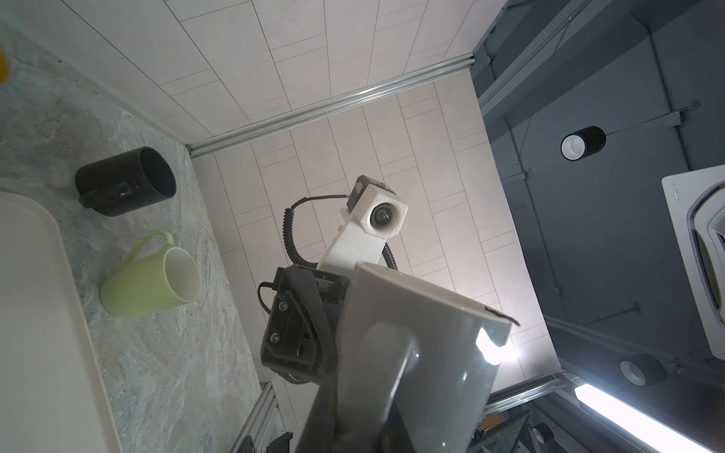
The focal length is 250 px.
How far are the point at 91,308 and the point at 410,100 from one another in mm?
909

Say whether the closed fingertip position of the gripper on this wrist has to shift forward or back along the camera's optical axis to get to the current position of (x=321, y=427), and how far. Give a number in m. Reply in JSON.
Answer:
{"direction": "back", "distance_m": 0.028}

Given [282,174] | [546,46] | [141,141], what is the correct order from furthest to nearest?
[546,46] → [282,174] → [141,141]

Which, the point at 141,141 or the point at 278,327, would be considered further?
the point at 141,141

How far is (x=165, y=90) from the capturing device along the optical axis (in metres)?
0.571

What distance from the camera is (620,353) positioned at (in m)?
2.080

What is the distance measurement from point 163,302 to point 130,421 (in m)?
0.157

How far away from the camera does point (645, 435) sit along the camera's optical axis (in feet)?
1.893

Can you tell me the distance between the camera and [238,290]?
81.7 centimetres

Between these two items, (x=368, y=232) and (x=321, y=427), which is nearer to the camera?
(x=321, y=427)

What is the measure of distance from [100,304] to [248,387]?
43.6 cm

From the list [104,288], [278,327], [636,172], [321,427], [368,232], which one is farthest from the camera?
[636,172]

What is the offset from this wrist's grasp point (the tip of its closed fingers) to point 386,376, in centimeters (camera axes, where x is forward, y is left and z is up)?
(-1.0, -1.3, 0.9)

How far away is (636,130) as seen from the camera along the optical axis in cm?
187.6

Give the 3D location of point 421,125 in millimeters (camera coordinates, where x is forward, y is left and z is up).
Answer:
(843, -237, 362)

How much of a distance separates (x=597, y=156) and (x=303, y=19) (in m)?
2.778

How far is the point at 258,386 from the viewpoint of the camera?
0.733 metres

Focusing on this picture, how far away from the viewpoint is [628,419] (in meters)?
0.616

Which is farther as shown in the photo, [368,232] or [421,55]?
[421,55]

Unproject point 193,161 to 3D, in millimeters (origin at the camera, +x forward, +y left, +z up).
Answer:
(818, 506, 241)

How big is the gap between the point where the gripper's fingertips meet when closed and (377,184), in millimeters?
142

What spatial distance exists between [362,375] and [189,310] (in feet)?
1.903

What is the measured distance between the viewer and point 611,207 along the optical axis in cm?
216.5

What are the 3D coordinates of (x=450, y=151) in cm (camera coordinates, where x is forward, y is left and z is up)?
(84.5, -33.6, 28.0)

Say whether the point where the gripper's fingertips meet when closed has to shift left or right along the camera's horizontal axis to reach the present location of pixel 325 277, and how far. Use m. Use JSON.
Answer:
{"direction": "left", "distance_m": 0.020}

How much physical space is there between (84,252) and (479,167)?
977 mm

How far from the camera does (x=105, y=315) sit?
35.8cm
